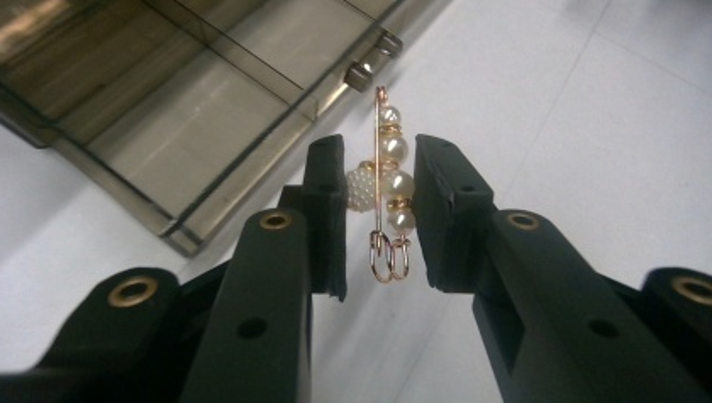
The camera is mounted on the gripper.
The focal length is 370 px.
distance from camera to the drawer at pixel x=165, y=107? Answer in a sentence.
=> That's 164 millimeters.
distance from camera to the spot at pixel x=406, y=17? Answer in a sentence.
=> That's 201 millimeters.
distance from camera to the spot at pixel x=343, y=43? Answer in a sentence.
=> That's 189 millimeters.
distance from camera to the spot at pixel x=34, y=85? Answer in a sentence.
=> That's 156 millimeters.
distance from camera to the spot at pixel x=538, y=14? Answer in a sentence.
=> That's 215 millimeters.
